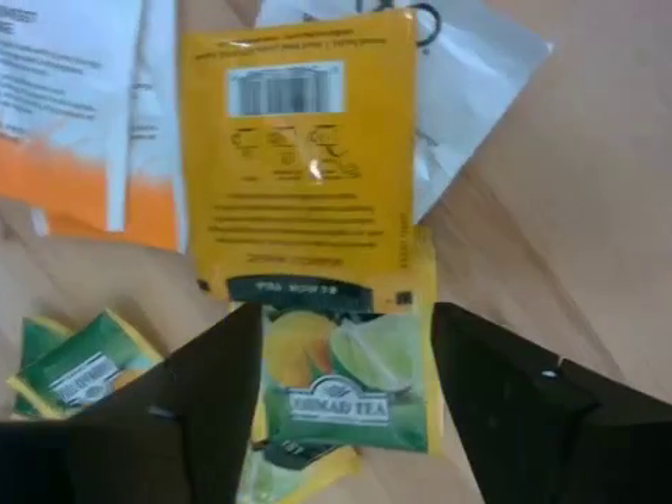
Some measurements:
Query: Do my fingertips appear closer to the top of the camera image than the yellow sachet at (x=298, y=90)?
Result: No.
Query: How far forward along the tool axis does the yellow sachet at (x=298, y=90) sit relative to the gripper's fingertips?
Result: 2.5cm.
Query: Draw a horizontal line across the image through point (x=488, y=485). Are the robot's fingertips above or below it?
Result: Above.
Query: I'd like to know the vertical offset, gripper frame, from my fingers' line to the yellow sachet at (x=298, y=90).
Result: Up: 5.3cm.
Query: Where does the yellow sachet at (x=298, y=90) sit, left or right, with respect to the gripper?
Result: Left.
